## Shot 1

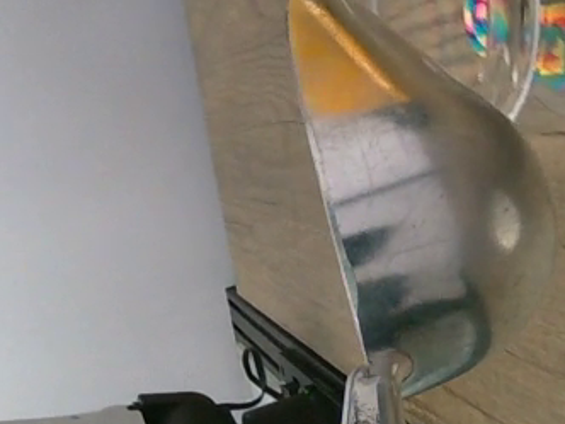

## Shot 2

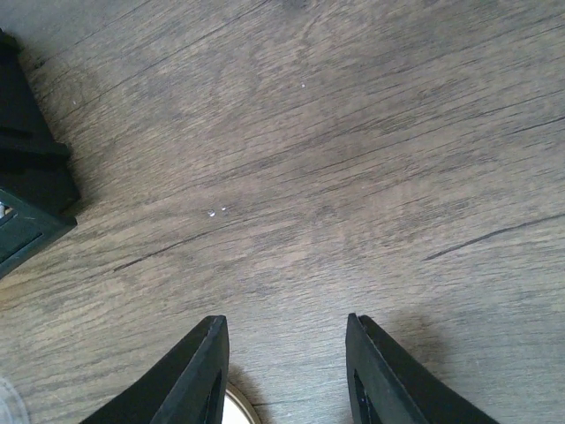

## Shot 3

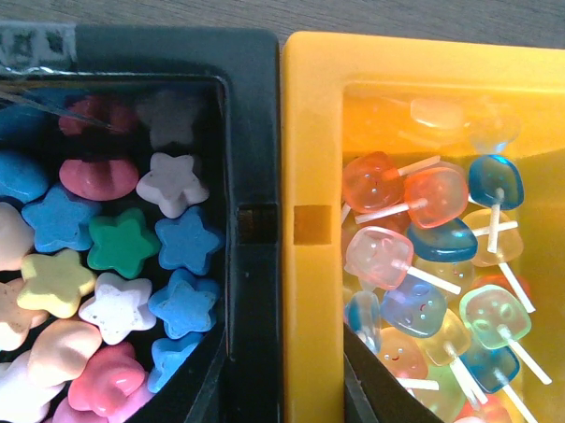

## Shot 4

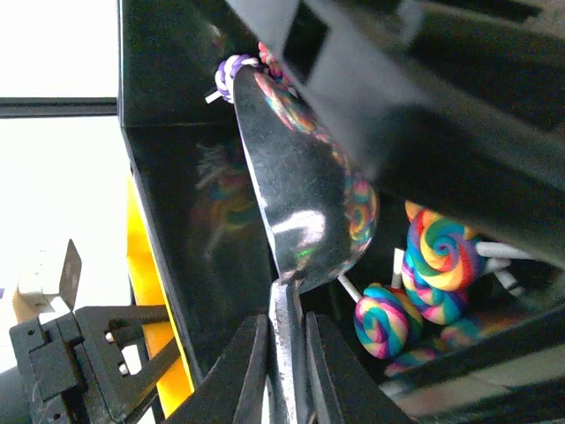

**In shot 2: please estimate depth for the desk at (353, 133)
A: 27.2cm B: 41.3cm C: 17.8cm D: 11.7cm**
C

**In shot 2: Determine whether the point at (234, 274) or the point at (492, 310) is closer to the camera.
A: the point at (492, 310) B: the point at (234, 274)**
A

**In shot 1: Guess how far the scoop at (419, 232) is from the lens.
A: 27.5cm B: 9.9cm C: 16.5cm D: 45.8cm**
B

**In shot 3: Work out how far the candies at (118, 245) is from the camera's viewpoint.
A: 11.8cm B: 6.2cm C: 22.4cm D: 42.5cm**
A

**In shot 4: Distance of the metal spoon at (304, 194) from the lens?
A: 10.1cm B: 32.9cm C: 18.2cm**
A

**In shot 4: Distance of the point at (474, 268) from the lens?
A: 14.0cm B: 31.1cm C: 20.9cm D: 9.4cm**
D

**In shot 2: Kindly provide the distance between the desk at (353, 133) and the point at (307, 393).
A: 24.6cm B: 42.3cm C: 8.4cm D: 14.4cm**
D

